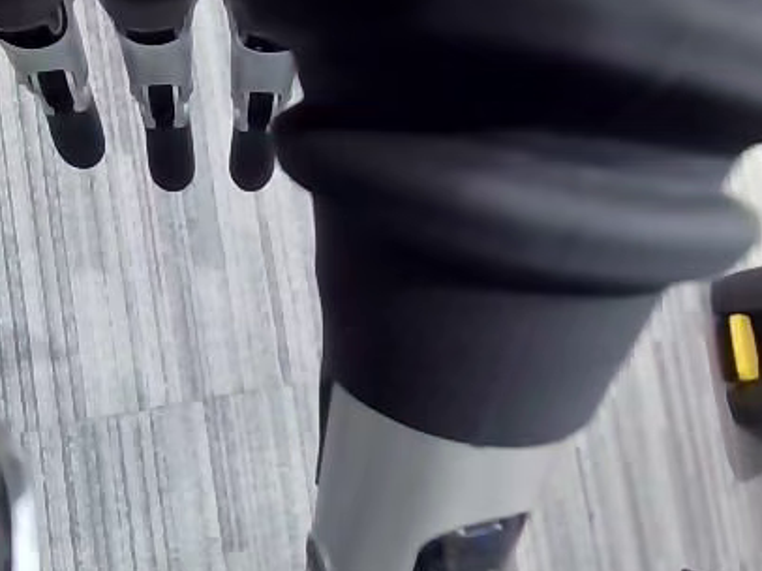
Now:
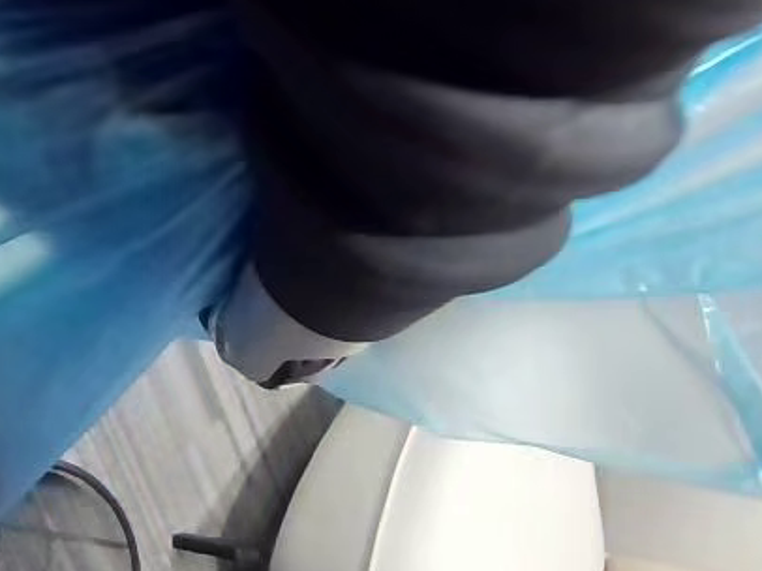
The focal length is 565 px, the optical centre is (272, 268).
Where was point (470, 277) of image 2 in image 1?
moved
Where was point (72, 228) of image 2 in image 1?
out of view
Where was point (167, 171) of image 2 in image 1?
out of view
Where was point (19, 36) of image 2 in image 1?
out of view
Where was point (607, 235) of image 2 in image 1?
out of view
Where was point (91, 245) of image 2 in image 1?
out of view
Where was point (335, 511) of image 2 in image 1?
out of view
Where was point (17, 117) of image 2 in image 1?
out of view
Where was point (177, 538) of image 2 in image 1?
out of view
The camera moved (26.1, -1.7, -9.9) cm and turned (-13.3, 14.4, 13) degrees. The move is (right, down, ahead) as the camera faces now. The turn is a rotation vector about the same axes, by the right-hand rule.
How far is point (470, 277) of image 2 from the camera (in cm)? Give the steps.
In image 1: it moved, so can't triangulate
Depth: about 7.3 cm
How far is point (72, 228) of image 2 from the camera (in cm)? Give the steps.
In image 1: out of view, so can't triangulate
Depth: about 8.5 cm
